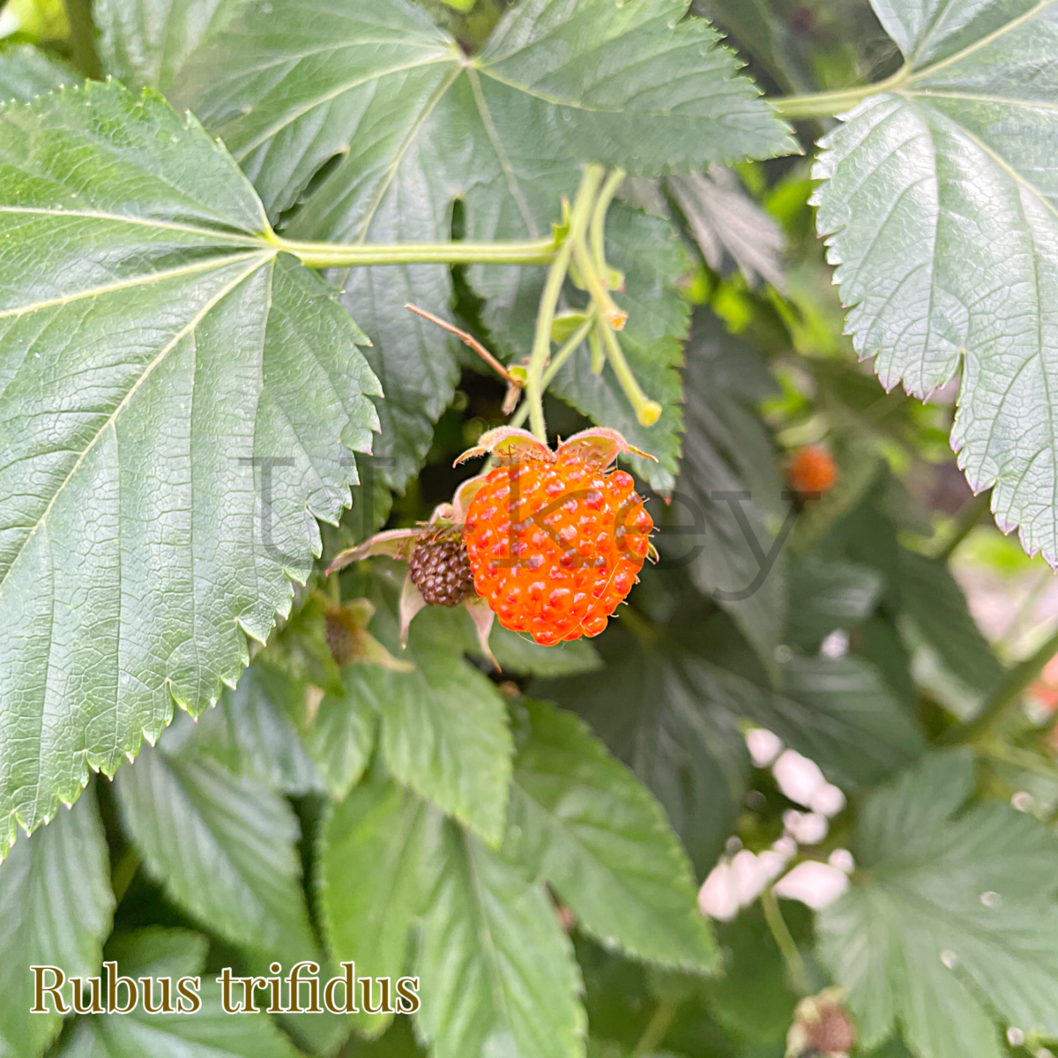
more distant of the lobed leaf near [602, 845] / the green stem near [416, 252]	lobed leaf
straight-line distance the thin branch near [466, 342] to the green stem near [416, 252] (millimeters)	10
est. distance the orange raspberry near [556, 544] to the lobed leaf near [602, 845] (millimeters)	65
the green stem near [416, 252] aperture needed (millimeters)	2
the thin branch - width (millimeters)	1
